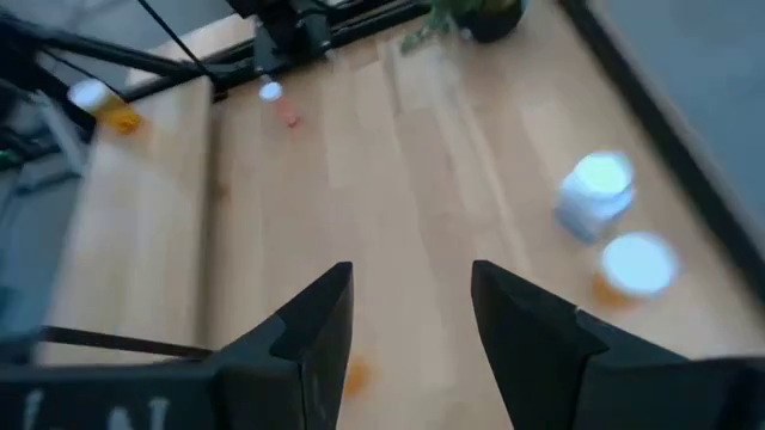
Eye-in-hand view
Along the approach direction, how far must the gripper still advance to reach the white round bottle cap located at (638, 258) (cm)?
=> 15.6 cm or so.
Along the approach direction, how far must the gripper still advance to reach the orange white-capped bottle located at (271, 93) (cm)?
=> 41.4 cm or so.
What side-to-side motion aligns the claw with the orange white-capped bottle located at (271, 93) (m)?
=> Just about 0.150 m to the left.
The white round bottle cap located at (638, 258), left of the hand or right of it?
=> From what I can see, right.
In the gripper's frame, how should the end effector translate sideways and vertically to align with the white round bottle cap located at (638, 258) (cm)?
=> Move the gripper 17.8 cm to the right and 7.5 cm down.
